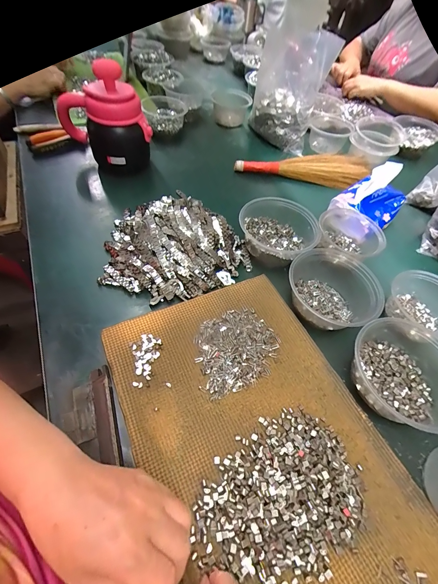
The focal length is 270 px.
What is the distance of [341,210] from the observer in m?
0.51

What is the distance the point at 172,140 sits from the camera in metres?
0.68

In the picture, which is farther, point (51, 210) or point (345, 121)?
point (345, 121)

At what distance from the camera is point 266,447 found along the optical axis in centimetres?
30.0

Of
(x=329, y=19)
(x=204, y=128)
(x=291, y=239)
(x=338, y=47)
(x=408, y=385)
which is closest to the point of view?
(x=408, y=385)

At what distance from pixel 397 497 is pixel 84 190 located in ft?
2.24

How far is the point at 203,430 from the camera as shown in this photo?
0.31 meters

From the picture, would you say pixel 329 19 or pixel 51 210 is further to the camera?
pixel 329 19

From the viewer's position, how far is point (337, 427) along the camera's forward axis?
12.90 inches

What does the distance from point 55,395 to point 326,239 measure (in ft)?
1.53

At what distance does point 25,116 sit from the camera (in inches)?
28.10

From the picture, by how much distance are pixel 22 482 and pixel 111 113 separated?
1.743 ft

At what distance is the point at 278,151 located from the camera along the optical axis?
2.318 ft

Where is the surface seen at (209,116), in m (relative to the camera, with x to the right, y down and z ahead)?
(-0.027, -0.492, 0.759)

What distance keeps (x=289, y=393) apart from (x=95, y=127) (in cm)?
54.1

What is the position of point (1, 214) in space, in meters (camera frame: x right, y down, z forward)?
(-0.368, -0.131, 0.459)

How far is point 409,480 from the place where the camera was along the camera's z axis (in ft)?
0.98

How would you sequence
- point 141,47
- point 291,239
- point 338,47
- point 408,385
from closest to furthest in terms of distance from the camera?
point 408,385, point 291,239, point 338,47, point 141,47

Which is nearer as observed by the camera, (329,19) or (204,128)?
(204,128)

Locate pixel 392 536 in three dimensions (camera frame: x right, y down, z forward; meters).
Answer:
(0.173, 0.244, 0.270)

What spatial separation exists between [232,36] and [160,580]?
4.573 feet

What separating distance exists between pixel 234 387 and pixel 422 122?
0.86 meters

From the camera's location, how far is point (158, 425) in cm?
30.5
